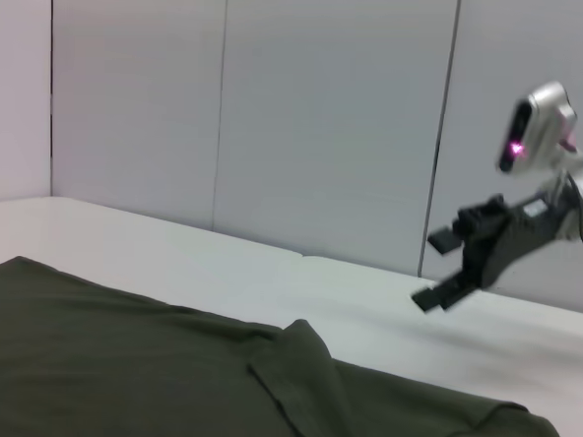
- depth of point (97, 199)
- Somewhere near 1.197 meters.
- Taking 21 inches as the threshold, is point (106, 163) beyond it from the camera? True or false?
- true
